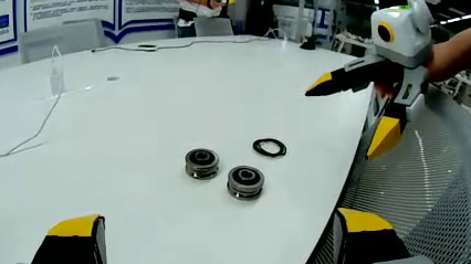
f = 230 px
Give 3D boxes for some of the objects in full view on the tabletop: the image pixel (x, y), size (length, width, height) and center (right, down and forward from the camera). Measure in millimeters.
1. metal bearing: [244, 182]; [39, 32, 21]; [11, 60, 264] mm

